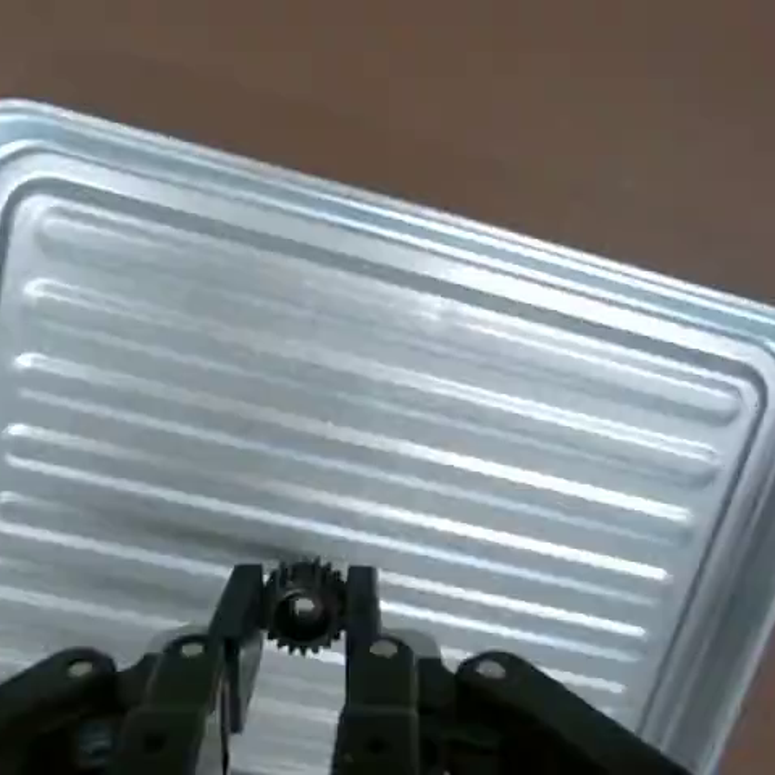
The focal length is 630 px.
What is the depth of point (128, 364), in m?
0.169
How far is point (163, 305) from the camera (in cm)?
16.7
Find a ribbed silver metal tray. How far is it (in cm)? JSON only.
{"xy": [178, 362], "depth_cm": 17.0}
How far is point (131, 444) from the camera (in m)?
0.174
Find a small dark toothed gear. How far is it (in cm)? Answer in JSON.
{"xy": [307, 588], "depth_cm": 14.9}
